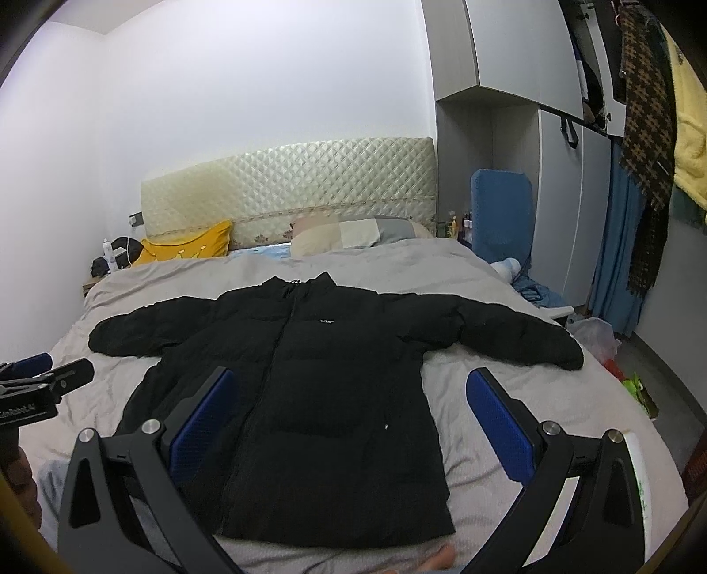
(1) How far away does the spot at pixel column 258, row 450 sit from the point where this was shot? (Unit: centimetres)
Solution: 30.0
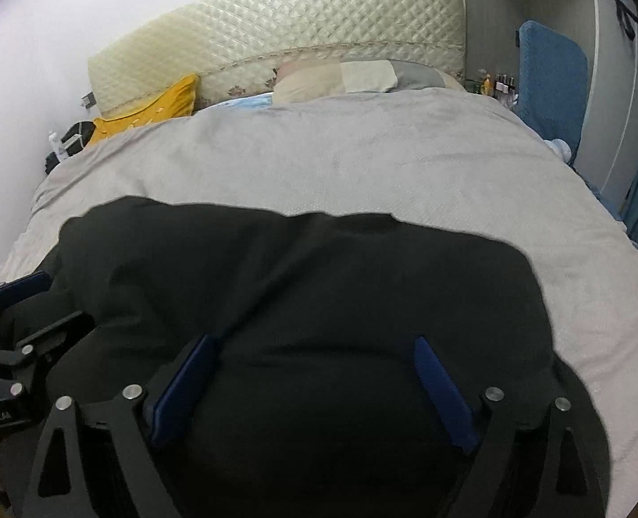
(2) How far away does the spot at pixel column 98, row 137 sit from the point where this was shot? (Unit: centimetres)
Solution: 83.6
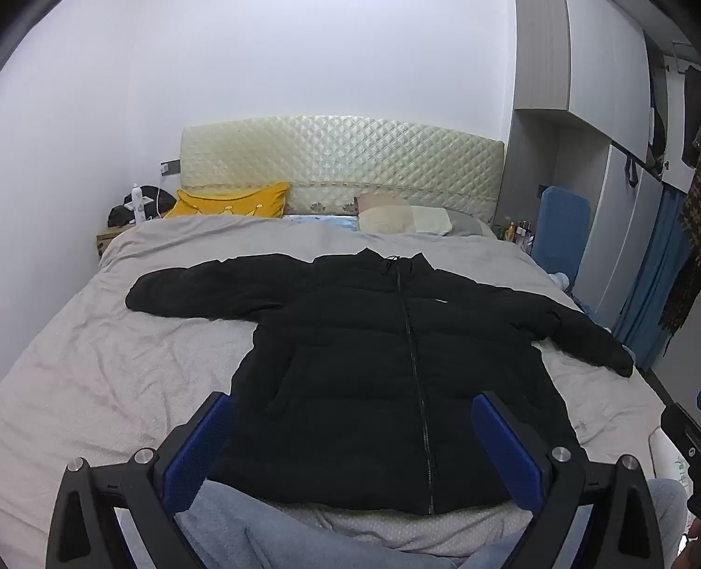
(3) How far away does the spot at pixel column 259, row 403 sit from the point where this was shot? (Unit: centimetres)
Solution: 35.6
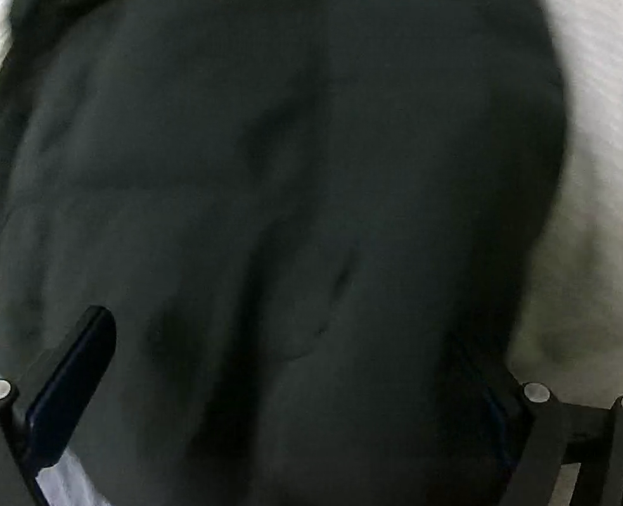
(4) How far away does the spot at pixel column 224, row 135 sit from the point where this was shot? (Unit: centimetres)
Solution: 13.4
